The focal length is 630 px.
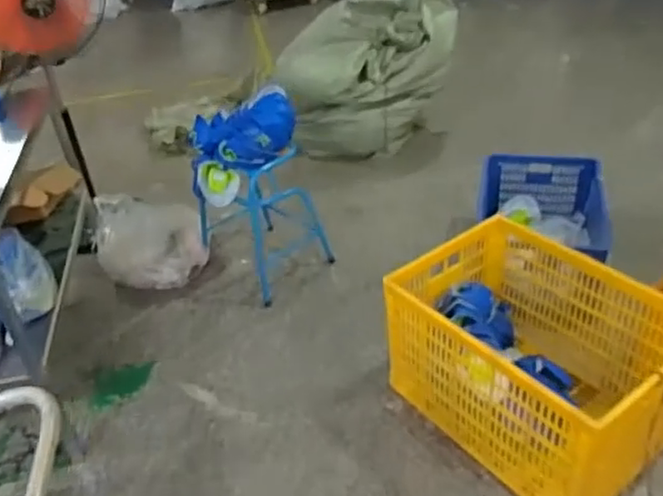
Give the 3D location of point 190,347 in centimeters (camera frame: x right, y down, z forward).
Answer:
(-49.3, 35.0, 222.5)

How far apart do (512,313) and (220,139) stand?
1144mm

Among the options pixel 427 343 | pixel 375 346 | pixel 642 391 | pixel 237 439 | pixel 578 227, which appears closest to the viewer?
pixel 642 391

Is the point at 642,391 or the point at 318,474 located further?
the point at 318,474

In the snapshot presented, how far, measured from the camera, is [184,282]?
2.536 meters

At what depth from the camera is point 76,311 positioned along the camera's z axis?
252.3 centimetres

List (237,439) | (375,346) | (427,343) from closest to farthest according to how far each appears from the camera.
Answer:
(427,343) → (237,439) → (375,346)

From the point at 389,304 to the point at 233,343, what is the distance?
2.309 feet

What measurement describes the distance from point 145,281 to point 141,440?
0.744 metres

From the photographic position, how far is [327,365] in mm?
2090

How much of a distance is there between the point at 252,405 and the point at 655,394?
1132 mm

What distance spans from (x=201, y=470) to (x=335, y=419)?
41.0 centimetres

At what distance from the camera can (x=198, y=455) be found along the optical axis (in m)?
1.842

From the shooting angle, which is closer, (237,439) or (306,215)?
(237,439)

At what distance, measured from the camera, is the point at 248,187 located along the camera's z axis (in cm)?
219.9

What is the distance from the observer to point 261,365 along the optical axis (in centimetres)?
211.5

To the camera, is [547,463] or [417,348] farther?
[417,348]

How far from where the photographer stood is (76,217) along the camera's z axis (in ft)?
7.448

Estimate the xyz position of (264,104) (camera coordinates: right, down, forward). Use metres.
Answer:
(-0.232, -0.502, 2.209)

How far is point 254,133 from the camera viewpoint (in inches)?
85.09

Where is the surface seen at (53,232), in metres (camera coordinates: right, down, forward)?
(-0.921, -0.052, 2.100)

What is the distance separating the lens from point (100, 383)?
2064 mm

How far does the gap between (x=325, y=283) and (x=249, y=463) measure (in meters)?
0.788
